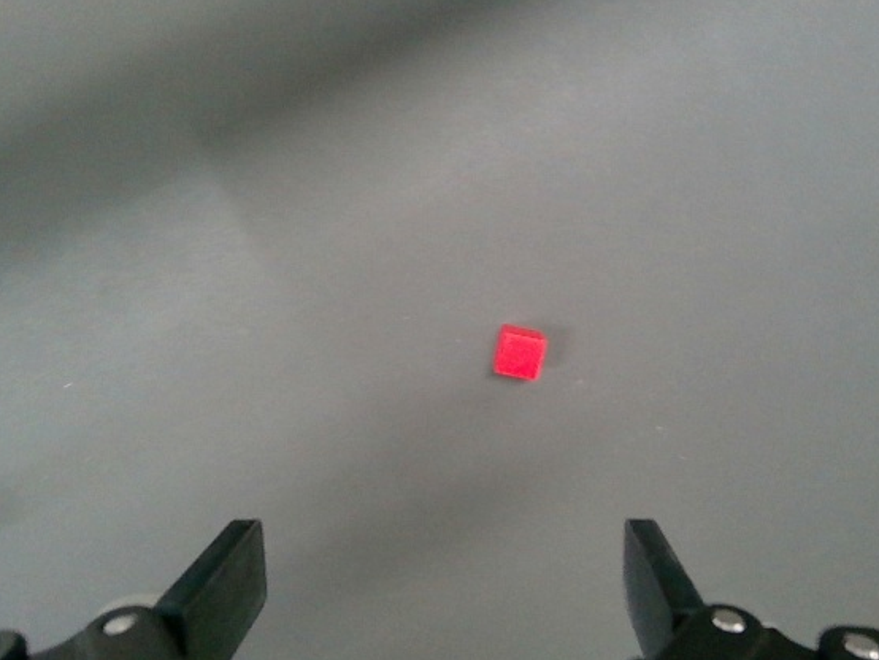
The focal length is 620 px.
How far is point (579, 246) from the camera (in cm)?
53.1
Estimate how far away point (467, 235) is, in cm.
52.7
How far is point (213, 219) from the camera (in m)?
0.520
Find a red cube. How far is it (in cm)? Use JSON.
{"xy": [519, 356], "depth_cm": 52.3}
